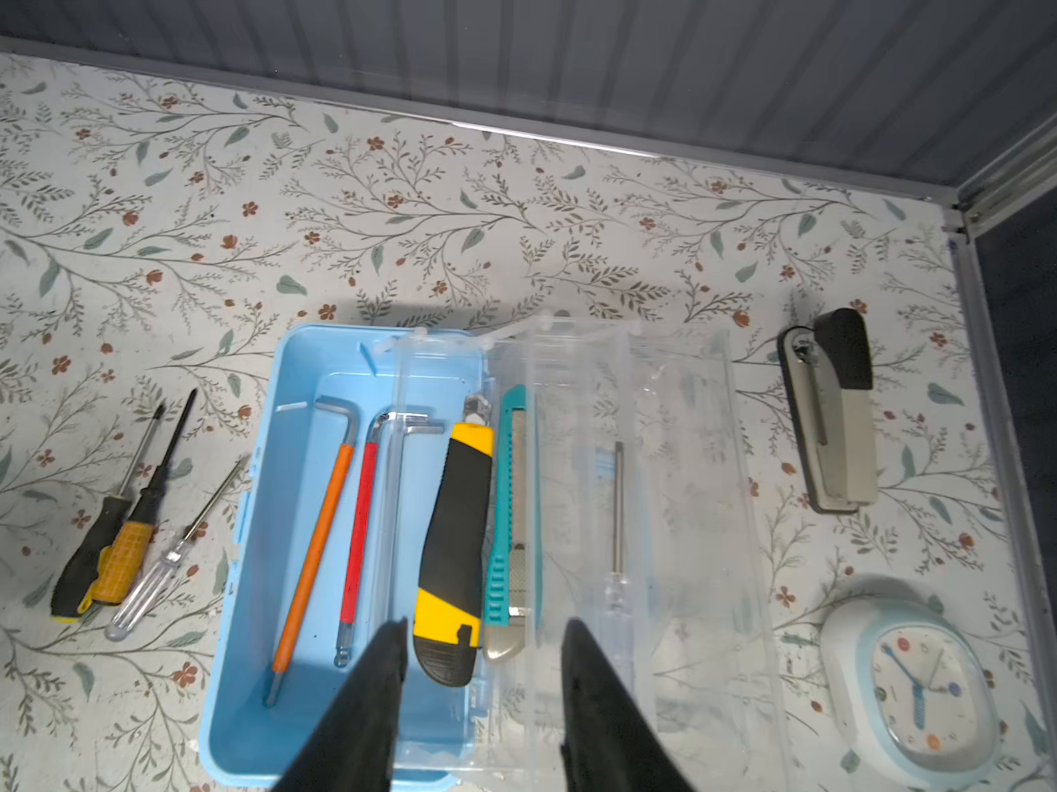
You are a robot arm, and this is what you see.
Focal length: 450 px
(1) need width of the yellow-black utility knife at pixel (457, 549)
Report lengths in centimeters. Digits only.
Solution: 3.5
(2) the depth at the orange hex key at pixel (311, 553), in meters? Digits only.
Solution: 0.343
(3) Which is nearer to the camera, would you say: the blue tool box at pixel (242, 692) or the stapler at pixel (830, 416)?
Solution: blue tool box
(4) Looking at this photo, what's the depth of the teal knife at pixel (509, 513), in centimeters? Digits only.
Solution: 28.3
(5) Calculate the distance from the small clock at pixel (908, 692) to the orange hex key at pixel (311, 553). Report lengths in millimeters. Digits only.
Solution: 430
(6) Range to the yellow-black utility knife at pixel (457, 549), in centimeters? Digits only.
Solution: 27.0
